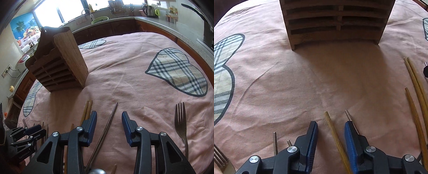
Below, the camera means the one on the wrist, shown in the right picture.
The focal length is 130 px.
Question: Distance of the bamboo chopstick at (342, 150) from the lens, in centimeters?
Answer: The camera is 11.7 centimeters from the bamboo chopstick at (342, 150).

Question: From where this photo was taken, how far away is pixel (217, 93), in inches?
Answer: It's roughly 6.3 inches from the lens.

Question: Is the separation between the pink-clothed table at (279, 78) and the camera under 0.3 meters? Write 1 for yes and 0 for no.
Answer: 1

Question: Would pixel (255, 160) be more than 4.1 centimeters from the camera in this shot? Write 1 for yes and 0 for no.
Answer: 1

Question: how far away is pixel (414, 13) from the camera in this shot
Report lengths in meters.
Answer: 0.287 meters or so.

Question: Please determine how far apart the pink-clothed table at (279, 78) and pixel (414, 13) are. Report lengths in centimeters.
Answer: Just about 42.3 centimeters.

